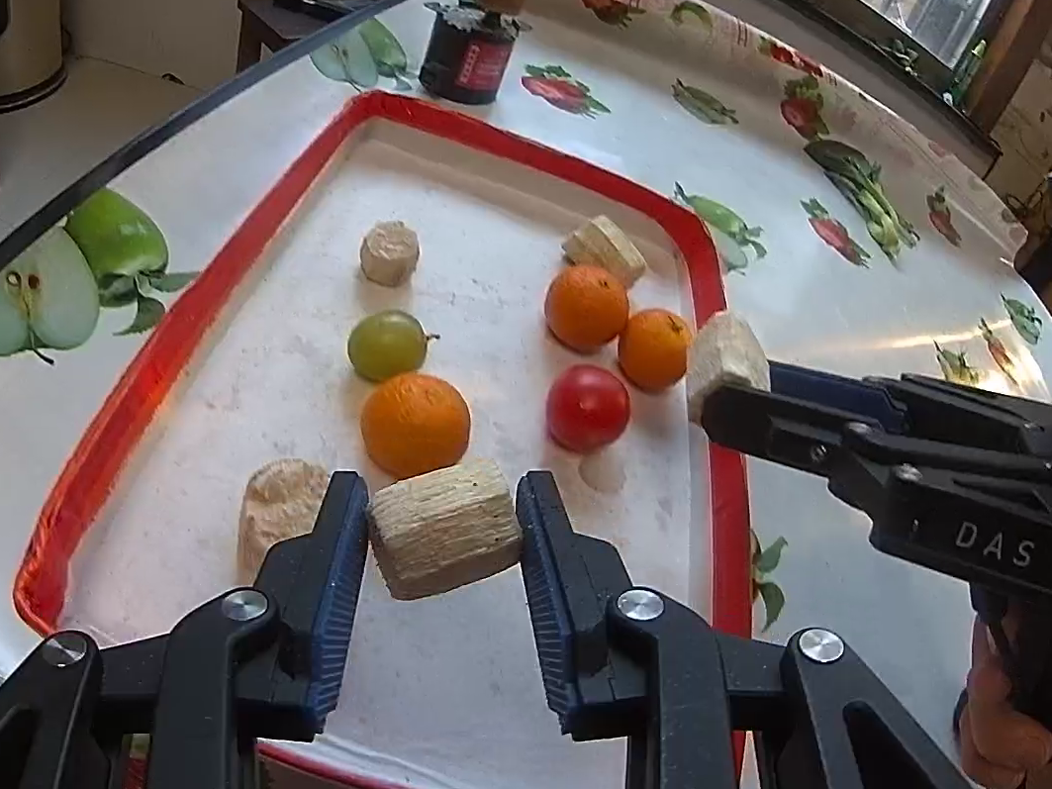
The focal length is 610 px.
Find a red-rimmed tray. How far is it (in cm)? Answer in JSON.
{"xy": [433, 721], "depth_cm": 14.9}
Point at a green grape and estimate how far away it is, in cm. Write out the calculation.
Pixel: (390, 341)
Opposite edges: (348, 357), (424, 331)
Size in pixels = √((424 - 348)² + (357 - 331)²) = 80 px
Physical size ≈ 2.8 cm
Depth = focal length × physical size / size in pixels = 610 × 2.8 / 80 = 21.4 cm
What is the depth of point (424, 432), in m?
0.185
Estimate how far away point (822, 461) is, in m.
0.139
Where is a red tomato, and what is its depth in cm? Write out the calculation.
Pixel: (588, 399)
Opposite edges: (588, 364), (588, 452)
Size in pixels = 452 - 364 = 88 px
Physical size ≈ 3.2 cm
Depth = focal length × physical size / size in pixels = 610 × 3.2 / 88 = 22.2 cm
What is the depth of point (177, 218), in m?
0.243
